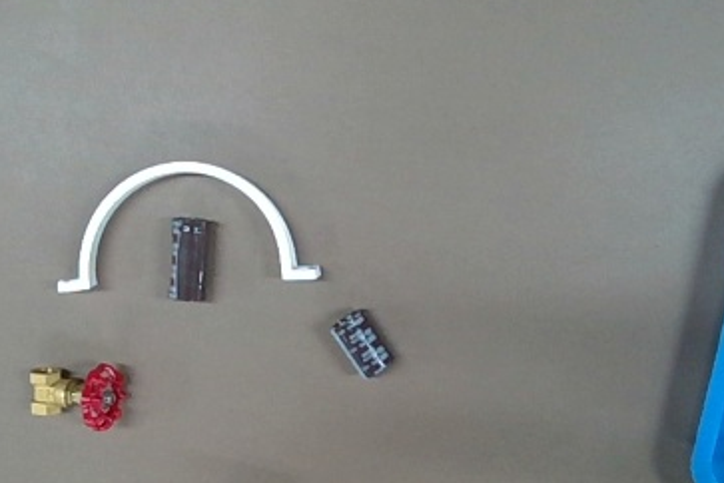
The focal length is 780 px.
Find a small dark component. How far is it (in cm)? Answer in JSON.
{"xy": [356, 336], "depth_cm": 57.6}
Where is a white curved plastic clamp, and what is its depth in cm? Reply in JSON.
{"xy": [294, 272], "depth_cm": 57.3}
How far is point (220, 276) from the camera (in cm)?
60.3
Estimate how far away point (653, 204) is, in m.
0.57
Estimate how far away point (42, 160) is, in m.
0.60
